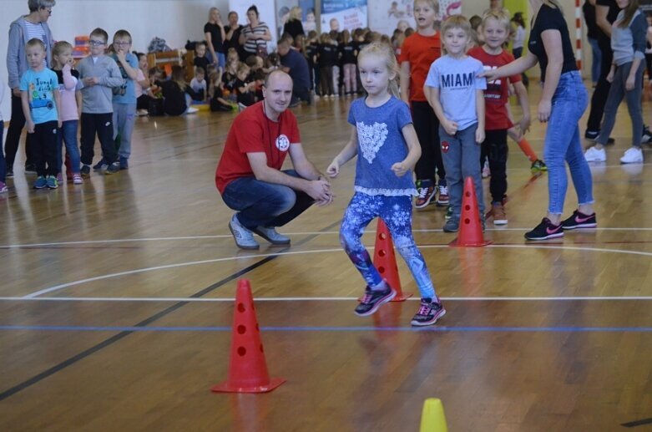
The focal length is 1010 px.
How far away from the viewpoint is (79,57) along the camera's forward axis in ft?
63.5

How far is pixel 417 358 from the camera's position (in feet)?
13.9

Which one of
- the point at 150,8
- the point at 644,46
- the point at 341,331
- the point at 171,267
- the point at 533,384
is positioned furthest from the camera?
the point at 150,8

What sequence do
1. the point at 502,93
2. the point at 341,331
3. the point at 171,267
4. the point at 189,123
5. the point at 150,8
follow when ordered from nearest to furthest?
the point at 341,331, the point at 171,267, the point at 502,93, the point at 189,123, the point at 150,8

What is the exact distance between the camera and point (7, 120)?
18.6 meters

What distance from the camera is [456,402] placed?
145 inches

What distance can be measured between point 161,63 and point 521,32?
7.80 metres

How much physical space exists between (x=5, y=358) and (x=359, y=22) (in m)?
22.6

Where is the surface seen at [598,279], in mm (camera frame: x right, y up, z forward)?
(1460, -340, 5418)

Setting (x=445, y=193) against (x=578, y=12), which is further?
(x=578, y=12)

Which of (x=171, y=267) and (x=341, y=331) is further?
(x=171, y=267)

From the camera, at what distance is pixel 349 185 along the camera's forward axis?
9.44 m

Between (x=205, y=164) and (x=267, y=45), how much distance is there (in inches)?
487

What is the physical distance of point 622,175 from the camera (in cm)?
892

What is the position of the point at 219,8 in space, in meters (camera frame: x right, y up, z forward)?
(-2.69, 5.22, 25.44)

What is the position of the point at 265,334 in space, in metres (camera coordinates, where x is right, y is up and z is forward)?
(-0.28, -0.56, 4.74)

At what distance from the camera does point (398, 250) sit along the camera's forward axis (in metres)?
4.89

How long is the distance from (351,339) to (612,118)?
21.0 ft

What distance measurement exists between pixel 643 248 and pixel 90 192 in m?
5.64

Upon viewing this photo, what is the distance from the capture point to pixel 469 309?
496 centimetres

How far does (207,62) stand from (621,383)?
61.0 feet

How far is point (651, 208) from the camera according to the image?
7.35 meters

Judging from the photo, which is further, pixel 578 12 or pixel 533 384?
pixel 578 12
